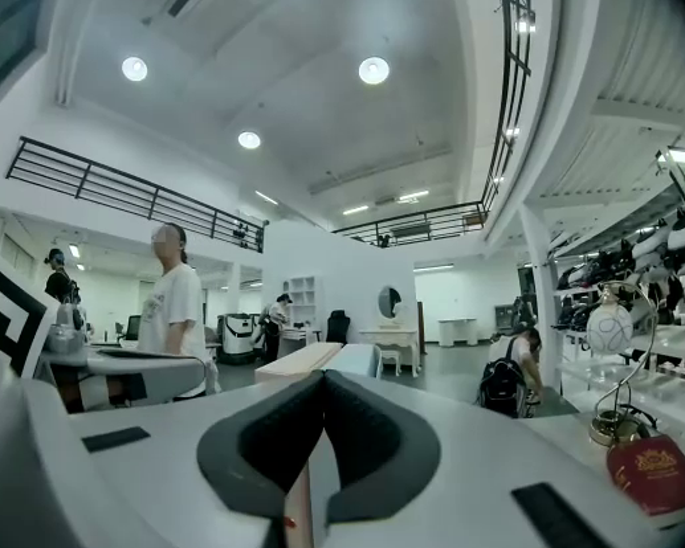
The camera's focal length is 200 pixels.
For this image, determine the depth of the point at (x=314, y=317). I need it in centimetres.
412.7 centimetres

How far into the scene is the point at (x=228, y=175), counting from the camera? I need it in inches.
201.5 inches

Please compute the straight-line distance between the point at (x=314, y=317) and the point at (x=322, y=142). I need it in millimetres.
5048 millimetres

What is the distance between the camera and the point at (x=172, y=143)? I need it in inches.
142.5 inches

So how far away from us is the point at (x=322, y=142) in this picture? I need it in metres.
5.361 metres

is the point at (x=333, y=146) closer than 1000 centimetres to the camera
yes

